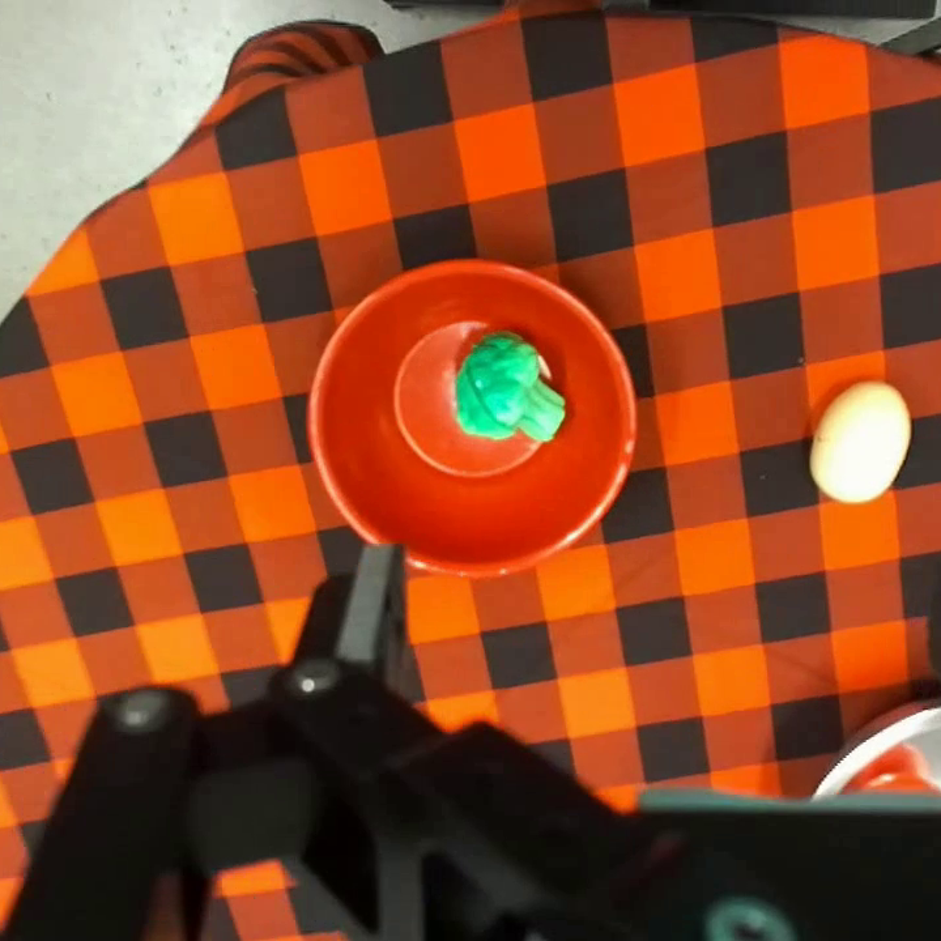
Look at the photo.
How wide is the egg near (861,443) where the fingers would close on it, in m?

About 0.050 metres

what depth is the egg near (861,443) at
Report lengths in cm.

About 51.0 centimetres

